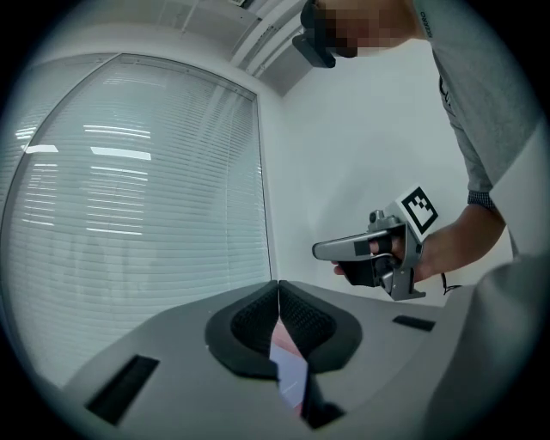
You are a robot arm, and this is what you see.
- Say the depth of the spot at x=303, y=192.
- It's roughly 0.71 m from the lens.
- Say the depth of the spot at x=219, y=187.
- It's roughly 0.46 m from the lens.
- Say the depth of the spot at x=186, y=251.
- It's roughly 0.34 m from the lens.
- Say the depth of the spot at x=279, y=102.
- It's roughly 0.92 m from the lens.
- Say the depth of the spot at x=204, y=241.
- It's roughly 0.39 m from the lens.
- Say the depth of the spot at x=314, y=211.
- It's roughly 0.66 m from the lens.
